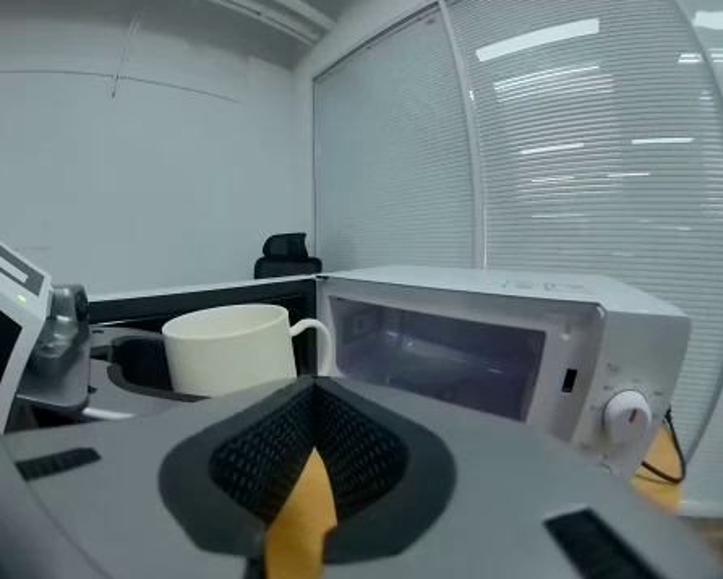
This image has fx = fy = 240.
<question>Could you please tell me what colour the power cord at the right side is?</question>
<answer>Black</answer>
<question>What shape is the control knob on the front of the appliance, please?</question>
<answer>The control knob is round.</answer>
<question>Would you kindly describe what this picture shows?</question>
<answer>A robot gripper is in the foreground, with a cream mug held by another gripper in front of an open white microwave in a room with blinds behind glass panels.</answer>
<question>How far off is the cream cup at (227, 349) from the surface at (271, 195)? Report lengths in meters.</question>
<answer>1.82 m</answer>
